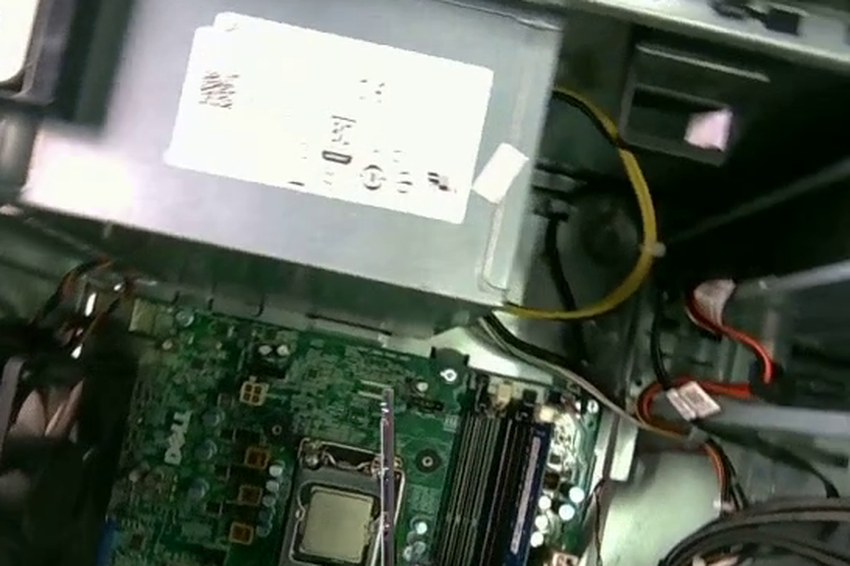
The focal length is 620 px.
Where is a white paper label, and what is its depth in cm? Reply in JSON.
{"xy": [296, 108], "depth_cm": 16.1}
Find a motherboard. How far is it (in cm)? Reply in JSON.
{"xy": [240, 546], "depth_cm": 29.9}
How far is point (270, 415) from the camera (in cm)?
30.1
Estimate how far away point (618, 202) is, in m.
0.317
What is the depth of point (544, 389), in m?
0.304
